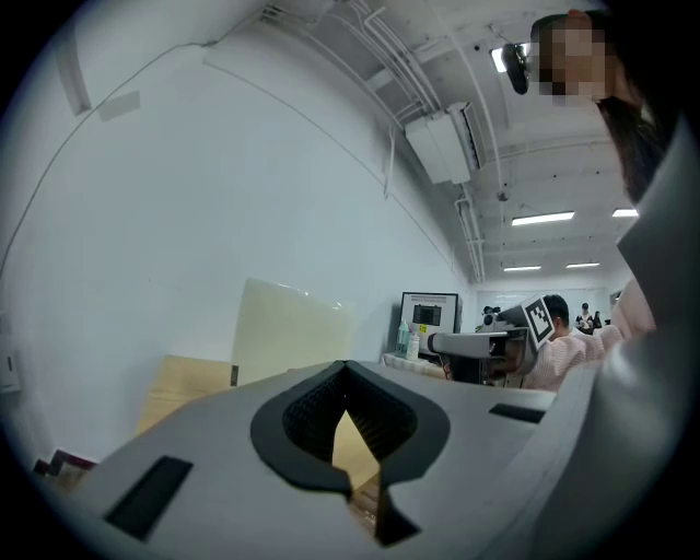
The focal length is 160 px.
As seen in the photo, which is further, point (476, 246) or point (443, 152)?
point (476, 246)

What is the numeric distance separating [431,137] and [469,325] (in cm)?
627.0

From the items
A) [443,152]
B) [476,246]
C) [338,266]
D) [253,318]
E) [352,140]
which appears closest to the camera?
[253,318]

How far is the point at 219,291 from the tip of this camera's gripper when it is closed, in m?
0.661

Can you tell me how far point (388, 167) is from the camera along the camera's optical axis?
1.496 m

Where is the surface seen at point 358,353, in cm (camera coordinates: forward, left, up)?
(106.5, -5.4, -50.7)

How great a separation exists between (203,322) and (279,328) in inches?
19.40

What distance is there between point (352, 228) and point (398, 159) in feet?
4.501

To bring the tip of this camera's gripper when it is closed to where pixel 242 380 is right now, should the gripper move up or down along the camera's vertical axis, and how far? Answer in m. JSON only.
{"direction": "down", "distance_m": 0.103}

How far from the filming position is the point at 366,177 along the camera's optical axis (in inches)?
47.11

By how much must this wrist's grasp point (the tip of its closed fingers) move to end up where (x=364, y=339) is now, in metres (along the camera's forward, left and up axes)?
(1.011, -0.094, -0.371)

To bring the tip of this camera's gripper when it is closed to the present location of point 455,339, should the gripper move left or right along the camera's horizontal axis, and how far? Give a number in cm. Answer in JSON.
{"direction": "right", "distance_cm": 12.5}

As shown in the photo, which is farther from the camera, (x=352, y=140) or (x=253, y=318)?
(x=352, y=140)

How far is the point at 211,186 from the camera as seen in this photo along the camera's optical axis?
0.490 m

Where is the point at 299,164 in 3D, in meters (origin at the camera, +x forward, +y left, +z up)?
(0.781, 0.282, 0.636)

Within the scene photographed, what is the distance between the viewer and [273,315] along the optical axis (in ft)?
0.813

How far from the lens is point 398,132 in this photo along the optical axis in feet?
5.116

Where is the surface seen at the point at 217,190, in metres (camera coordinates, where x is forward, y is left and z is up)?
(0.508, 0.535, 0.358)

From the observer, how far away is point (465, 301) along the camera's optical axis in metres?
4.859

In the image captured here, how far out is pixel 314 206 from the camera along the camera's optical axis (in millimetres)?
856

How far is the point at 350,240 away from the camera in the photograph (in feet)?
3.440

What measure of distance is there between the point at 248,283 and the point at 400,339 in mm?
1124

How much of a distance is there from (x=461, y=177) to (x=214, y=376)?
2.907 meters

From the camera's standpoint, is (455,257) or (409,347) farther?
(455,257)

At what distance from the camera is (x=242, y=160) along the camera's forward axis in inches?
22.26

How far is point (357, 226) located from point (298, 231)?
17.72 inches

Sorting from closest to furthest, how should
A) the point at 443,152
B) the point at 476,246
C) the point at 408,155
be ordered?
1. the point at 443,152
2. the point at 408,155
3. the point at 476,246
